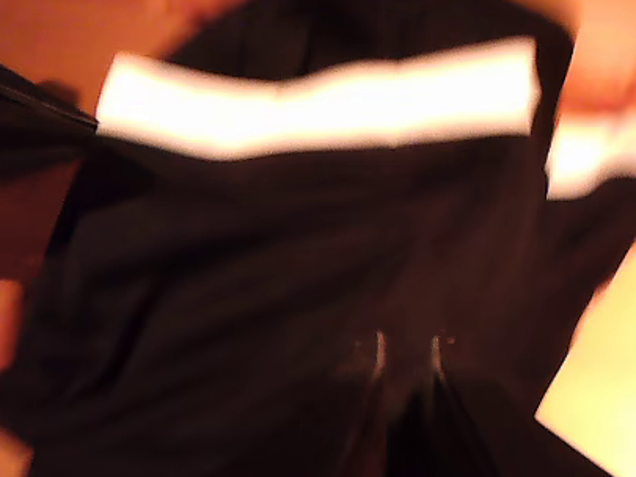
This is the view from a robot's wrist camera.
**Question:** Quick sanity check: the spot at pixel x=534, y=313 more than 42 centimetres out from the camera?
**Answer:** Nope

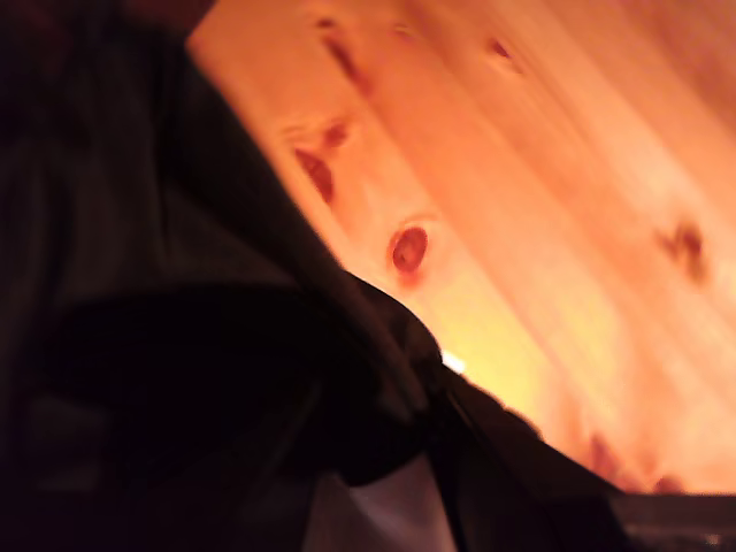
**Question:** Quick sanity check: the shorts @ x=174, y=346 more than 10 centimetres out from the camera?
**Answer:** Yep

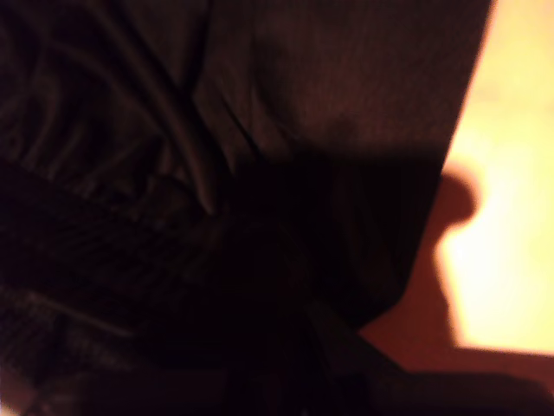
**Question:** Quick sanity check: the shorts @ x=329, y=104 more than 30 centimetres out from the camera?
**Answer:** Nope

